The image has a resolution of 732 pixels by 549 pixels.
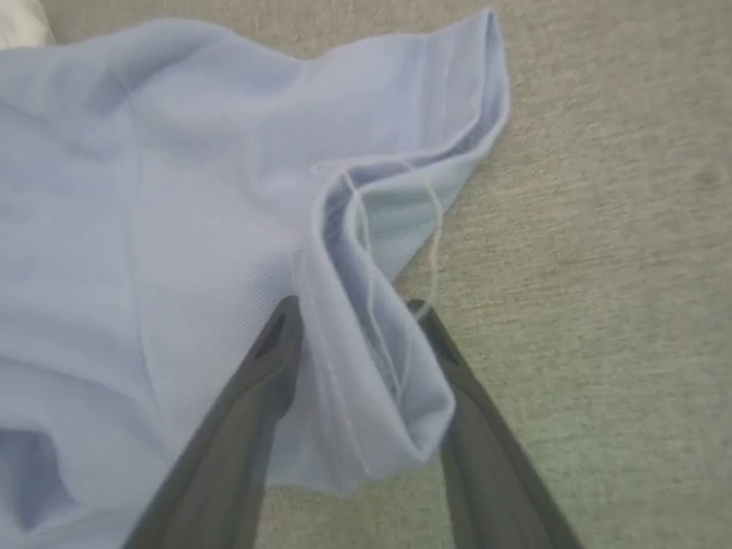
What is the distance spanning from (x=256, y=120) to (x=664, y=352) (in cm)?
12.9

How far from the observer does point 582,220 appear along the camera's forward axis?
0.098 meters

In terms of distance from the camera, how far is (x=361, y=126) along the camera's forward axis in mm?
111

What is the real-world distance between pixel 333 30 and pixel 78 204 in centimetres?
11.0

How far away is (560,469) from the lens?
9.8 centimetres

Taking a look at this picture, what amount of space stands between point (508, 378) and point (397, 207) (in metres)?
0.054

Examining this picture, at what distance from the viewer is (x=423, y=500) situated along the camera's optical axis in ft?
0.348

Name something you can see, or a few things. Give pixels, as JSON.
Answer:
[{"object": "stray thread", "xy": [435, 267]}]

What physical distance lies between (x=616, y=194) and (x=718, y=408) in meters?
0.057

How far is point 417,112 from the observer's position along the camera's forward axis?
112mm

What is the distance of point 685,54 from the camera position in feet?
0.322

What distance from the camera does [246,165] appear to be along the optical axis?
0.384 feet

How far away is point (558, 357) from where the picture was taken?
9.9 cm

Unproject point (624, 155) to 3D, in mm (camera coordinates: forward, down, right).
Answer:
(98, -30, 66)

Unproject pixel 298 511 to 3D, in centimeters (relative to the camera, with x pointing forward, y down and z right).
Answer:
(11.2, 7.2, -2.0)
